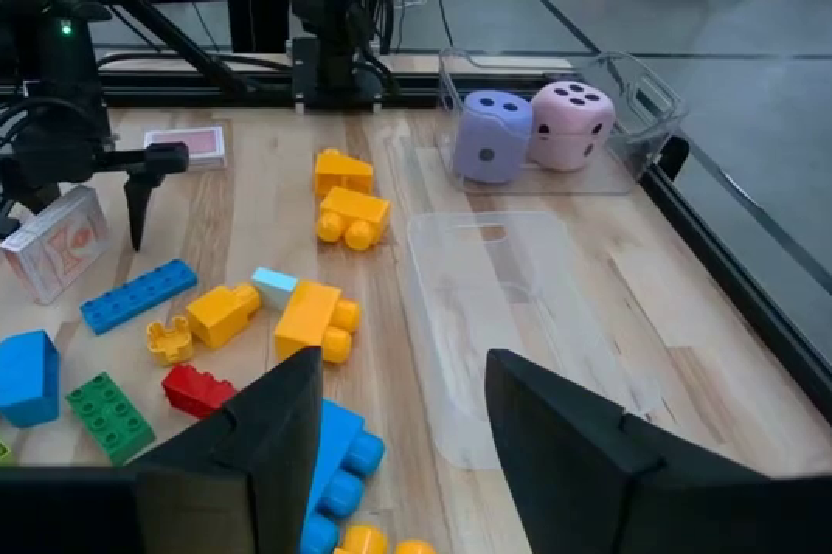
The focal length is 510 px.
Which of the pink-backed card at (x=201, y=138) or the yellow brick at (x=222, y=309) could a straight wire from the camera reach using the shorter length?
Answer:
the yellow brick
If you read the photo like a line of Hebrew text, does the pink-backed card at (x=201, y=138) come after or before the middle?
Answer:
after
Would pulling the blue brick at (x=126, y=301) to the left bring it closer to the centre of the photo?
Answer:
no
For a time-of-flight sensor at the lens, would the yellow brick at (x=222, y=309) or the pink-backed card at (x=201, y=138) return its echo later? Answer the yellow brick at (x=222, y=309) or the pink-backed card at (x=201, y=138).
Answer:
the pink-backed card
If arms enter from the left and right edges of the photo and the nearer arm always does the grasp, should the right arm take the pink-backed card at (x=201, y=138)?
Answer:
no
